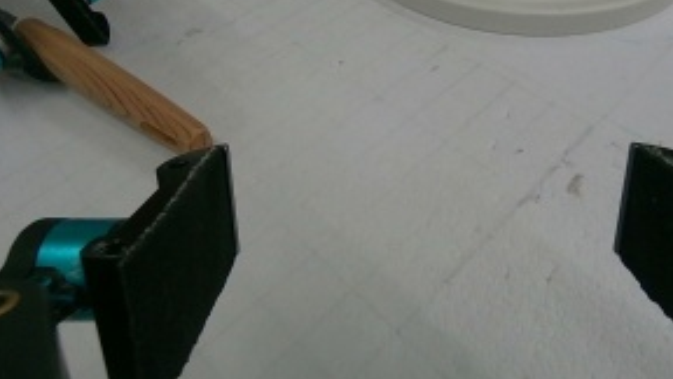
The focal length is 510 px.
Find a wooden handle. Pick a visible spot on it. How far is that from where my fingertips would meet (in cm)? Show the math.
Where the fingertips would meet: pixel (413, 183), depth ≈ 11.2 cm
Wooden handle: pixel (87, 71), depth ≈ 21.8 cm
Ahead = object depth − fingertip depth = 21.8 − 11.2 = 10.6 cm
Right of the fingertips ≈ -13.2 cm
Down from the fingertips ≈ -4.2 cm
Distance = √(ahead² + right² + down²) = √(10.6² + (-13.2)² + (-4.2)²) = 17.4 cm
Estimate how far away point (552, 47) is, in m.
0.245
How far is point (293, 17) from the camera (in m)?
0.270
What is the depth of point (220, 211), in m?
0.097
